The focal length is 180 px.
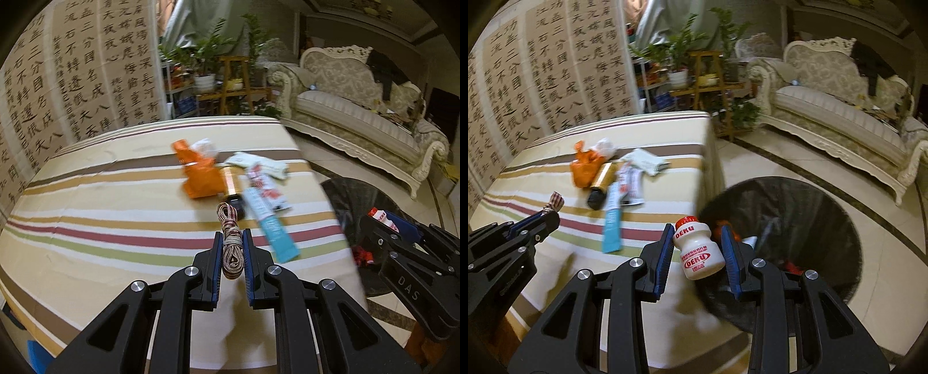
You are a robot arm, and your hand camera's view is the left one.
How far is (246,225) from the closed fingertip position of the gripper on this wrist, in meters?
0.06

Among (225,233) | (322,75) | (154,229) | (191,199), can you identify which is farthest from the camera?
(322,75)

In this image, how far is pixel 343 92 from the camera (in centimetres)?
141.4

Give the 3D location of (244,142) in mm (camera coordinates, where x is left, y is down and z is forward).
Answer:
(-23, -93, 311)

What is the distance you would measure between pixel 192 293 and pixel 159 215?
0.480 feet

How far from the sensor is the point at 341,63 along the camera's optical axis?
127.6cm

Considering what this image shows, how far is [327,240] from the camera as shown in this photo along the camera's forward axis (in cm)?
16.5

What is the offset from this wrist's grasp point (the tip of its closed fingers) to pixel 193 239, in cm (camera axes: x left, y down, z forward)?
(4.0, 1.2, 4.3)

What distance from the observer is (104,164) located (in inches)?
11.04

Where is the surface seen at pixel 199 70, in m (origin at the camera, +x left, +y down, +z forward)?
(0.241, -0.901, 1.049)

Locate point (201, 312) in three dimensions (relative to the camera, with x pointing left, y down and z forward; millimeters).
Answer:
(26, 99, 121)

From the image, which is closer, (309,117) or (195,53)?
(195,53)

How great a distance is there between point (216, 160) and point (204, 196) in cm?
9.3

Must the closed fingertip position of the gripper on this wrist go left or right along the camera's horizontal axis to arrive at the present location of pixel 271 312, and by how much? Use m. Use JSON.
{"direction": "right", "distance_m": 0.032}

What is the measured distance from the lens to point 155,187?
0.757 ft

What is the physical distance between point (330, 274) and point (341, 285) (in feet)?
0.06

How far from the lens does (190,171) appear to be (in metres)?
0.19

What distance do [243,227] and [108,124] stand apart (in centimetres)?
98.9

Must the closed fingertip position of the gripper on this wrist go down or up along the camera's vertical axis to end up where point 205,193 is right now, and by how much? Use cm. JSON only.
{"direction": "up", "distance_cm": 3.4}

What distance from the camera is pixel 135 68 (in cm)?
68.3

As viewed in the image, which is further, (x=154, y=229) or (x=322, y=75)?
(x=322, y=75)

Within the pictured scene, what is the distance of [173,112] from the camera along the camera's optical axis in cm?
123.8

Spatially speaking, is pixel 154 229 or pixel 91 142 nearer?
pixel 154 229

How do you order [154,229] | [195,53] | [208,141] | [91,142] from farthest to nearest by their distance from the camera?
[195,53], [91,142], [208,141], [154,229]

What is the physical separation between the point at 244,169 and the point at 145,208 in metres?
0.15

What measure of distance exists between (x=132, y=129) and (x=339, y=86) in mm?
2044

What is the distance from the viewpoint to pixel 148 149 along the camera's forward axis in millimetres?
305
